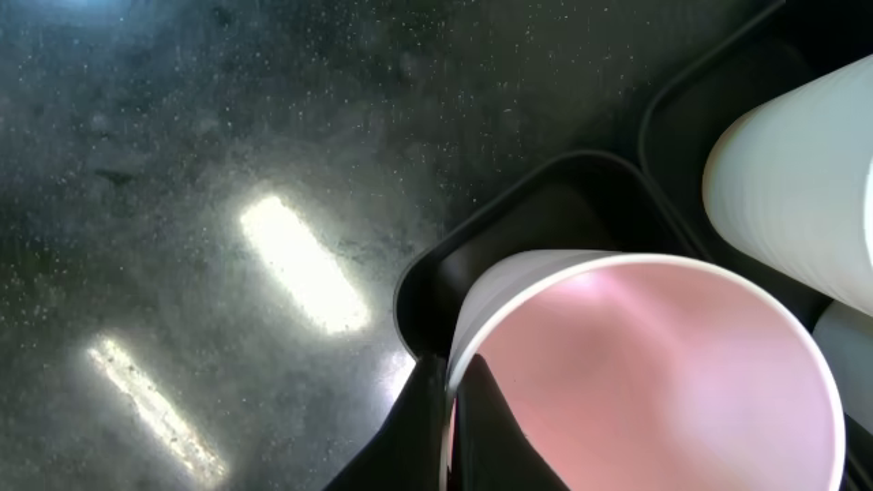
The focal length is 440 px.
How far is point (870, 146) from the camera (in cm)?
9.4
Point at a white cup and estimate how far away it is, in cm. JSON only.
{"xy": [789, 165], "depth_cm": 11.9}
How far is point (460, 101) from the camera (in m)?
0.170
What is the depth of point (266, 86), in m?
0.173
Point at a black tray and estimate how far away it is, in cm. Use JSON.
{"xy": [583, 205], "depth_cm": 17.3}
